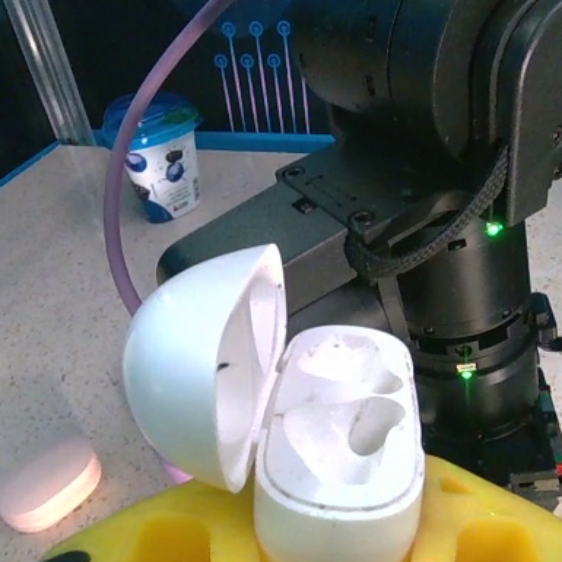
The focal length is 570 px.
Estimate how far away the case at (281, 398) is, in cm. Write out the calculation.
Physical size ≈ 4.3 cm
Endpoints: (184, 273), (406, 561)
Apparent size = √((406 − 184)² + (561 − 273)²) = 364 px
Distance from the camera = focal length × physical size ÷ apparent size = 570 × 4.3 ÷ 364 = 6.7 cm
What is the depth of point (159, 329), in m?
0.06
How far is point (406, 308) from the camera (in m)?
0.21
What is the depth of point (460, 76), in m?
0.13
